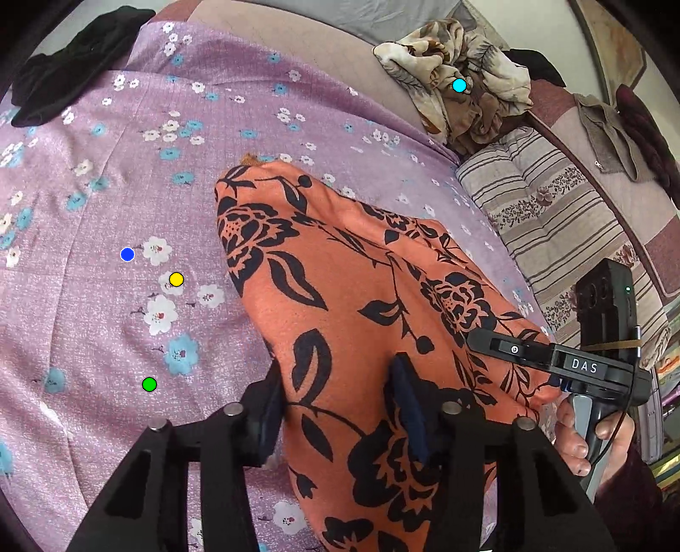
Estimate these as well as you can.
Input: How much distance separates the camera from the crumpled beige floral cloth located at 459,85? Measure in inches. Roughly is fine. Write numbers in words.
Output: Eighteen inches
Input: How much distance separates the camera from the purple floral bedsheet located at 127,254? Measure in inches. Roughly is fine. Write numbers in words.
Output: Five inches
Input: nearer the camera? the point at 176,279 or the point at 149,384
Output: The point at 149,384
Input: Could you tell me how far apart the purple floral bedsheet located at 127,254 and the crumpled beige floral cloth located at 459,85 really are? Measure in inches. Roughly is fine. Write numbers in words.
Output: Thirty inches
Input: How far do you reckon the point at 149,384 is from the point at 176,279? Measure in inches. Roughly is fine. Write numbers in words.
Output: Three inches
